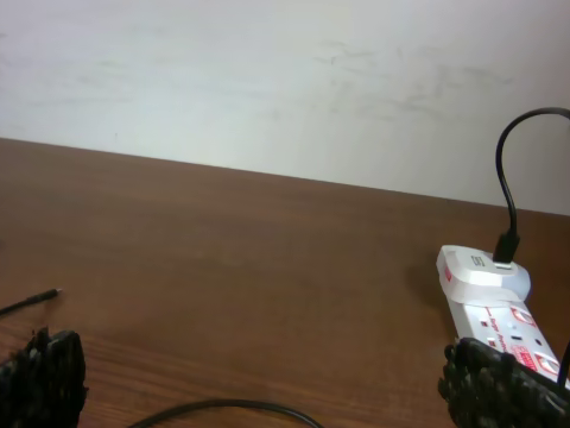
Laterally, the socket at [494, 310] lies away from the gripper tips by 0.195 meters to the right.
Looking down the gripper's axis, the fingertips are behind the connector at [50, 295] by 0.210 meters.
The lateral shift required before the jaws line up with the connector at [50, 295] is 0.200 meters to the left.
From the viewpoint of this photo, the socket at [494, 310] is 0.335 meters away.
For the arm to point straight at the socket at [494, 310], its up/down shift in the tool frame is 0.146 meters down.
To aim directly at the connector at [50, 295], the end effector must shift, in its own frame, down.
